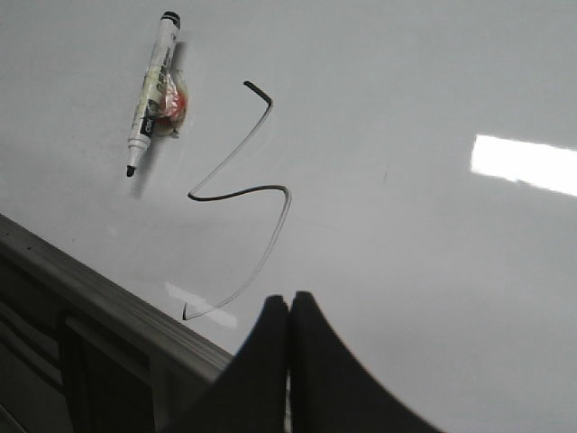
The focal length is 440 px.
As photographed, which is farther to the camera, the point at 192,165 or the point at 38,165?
the point at 38,165

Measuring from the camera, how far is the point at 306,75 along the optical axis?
1.003 feet

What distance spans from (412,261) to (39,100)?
37.2cm

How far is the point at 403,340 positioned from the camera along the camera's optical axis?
23.0 centimetres

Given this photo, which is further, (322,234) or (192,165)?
(192,165)

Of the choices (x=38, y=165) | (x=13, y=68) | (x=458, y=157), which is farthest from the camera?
(x=13, y=68)

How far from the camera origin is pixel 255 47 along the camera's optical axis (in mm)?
334

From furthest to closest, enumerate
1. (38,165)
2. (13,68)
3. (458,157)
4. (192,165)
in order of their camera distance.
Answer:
(13,68) > (38,165) > (192,165) > (458,157)

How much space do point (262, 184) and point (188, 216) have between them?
5.8 cm

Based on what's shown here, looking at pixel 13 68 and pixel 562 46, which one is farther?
pixel 13 68

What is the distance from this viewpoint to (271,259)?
273 millimetres

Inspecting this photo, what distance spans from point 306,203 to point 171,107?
0.444 ft

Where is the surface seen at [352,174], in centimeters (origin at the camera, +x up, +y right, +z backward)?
(2.0, 3.7, -26.9)

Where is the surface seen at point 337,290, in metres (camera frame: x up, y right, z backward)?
(-0.048, 0.026, -0.251)

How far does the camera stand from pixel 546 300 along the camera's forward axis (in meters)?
0.210

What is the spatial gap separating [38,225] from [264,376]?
1.121 ft

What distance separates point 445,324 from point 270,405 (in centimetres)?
18.0

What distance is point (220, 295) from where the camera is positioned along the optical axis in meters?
0.276

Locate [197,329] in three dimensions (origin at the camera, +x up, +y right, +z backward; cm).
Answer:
(-7.5, -5.8, -27.1)

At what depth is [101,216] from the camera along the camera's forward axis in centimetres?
33.4

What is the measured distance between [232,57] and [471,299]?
0.241 m

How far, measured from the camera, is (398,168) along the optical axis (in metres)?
0.259

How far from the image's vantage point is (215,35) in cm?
35.5
